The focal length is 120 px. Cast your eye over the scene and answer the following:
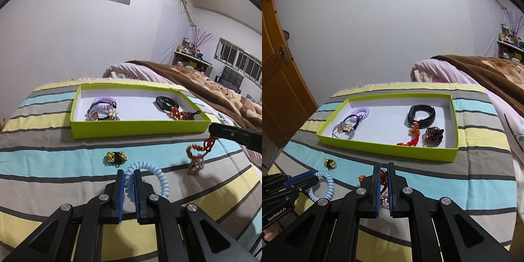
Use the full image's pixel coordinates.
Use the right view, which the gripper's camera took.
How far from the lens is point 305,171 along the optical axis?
21.3cm

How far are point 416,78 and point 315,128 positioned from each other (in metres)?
0.55

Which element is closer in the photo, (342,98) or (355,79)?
(342,98)

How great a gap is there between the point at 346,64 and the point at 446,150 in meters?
1.28

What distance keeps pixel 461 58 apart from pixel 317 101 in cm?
148.2

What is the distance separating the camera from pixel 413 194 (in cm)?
6.9

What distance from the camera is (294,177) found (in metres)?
0.14

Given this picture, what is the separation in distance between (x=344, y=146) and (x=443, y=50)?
4.974ft

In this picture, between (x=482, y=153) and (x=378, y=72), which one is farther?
(x=378, y=72)

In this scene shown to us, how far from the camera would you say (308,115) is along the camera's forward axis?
98.3 cm

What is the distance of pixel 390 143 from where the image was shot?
0.23 m

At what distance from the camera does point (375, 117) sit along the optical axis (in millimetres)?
293

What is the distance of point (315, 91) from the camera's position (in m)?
1.17

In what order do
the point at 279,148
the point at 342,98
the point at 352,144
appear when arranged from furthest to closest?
the point at 279,148
the point at 342,98
the point at 352,144

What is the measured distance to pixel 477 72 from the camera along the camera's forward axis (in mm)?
424

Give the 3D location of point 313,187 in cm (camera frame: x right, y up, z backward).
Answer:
(-14.9, -10.7, -18.2)

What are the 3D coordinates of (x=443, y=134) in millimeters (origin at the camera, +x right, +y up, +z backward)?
(92, -6, -214)
